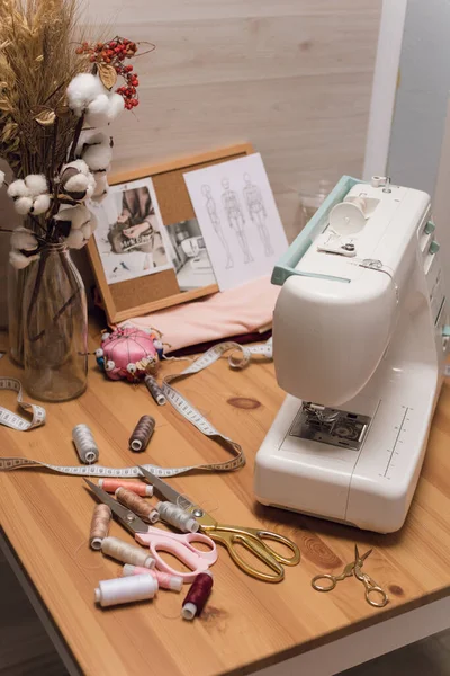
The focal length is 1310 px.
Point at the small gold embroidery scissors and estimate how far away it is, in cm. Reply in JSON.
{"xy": [356, 571], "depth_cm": 139.5}
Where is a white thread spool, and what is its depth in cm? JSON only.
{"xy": [126, 589], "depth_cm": 133.5}
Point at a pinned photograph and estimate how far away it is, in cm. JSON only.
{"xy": [131, 233], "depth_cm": 184.2}
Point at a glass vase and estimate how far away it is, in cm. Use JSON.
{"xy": [54, 328], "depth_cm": 164.5}
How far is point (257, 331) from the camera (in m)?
1.848
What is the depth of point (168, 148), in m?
1.874
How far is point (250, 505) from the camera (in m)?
1.487
